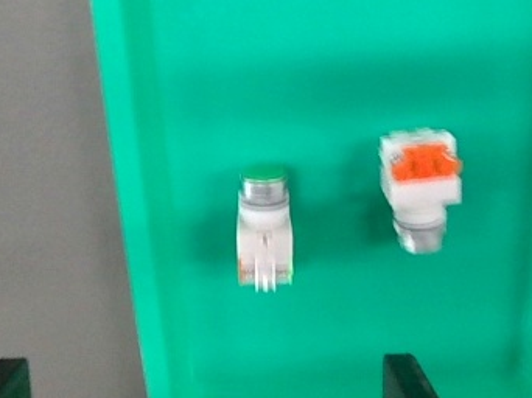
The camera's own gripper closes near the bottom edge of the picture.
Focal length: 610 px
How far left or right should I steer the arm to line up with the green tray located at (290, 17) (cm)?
Laterally, the green tray located at (290, 17) lies away from the gripper tips by 3.2 centimeters right.

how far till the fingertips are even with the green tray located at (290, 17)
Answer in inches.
Along the gripper's pointing direction, the green tray located at (290, 17) lies ahead of the fingertips by 6.5 inches.

